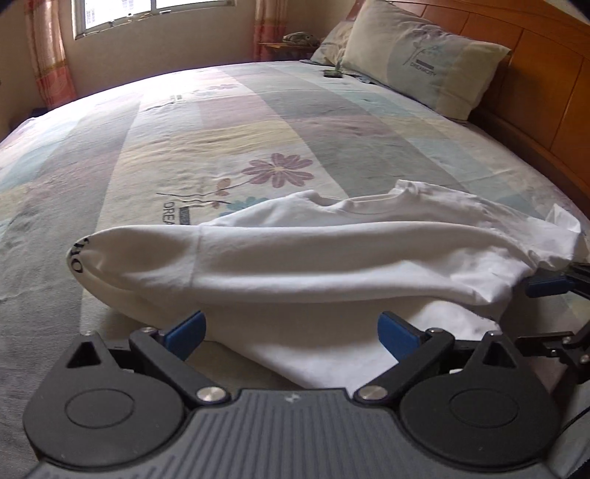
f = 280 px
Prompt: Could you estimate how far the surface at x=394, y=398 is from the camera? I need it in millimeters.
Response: It's about 57 millimeters away.

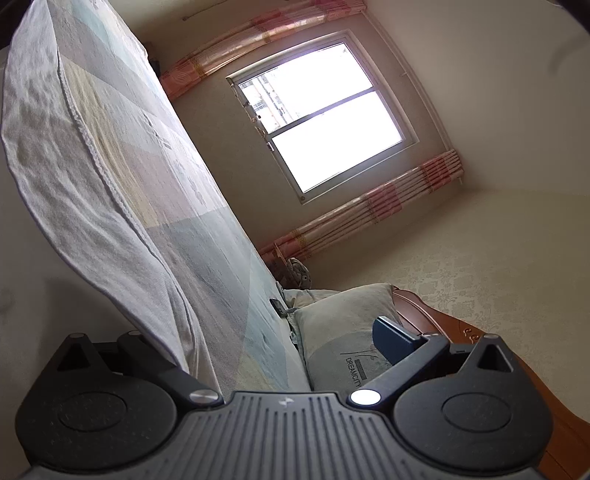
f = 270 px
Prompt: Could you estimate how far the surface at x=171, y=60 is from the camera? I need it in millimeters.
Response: It's about 1953 millimeters away.

